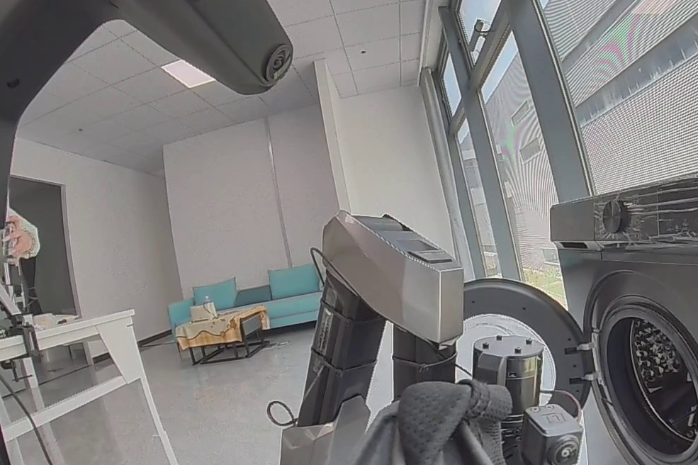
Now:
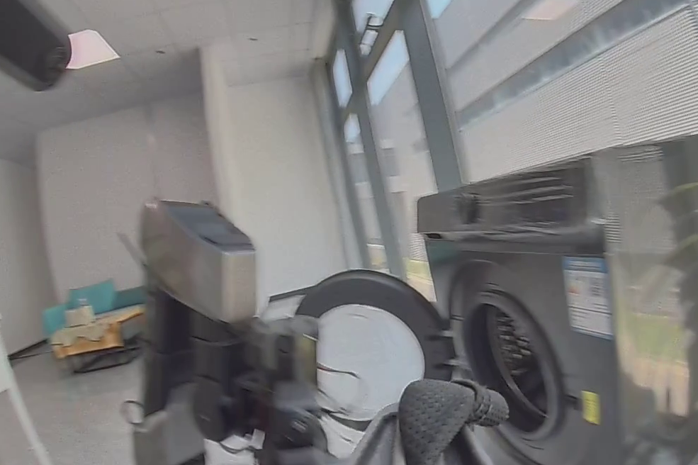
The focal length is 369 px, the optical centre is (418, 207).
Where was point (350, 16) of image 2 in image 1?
[457, 23]
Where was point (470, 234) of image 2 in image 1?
[616, 244]
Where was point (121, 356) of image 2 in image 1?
[241, 350]
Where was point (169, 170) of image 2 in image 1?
[288, 179]
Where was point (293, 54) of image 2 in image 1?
[403, 64]
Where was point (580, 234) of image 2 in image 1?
out of view
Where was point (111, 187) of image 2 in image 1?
[234, 195]
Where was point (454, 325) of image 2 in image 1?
[592, 338]
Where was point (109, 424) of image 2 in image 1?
[227, 414]
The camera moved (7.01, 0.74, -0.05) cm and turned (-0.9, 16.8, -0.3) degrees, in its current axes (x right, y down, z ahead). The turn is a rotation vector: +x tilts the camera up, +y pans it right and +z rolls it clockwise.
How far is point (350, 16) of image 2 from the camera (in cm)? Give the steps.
Same point in image 1: (457, 23)
Lens distortion: too large to triangulate
Estimated depth: about 331.9 cm
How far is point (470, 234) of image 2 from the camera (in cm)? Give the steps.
Same point in image 1: (616, 244)
Lens distortion: too large to triangulate
Estimated depth: about 70.6 cm
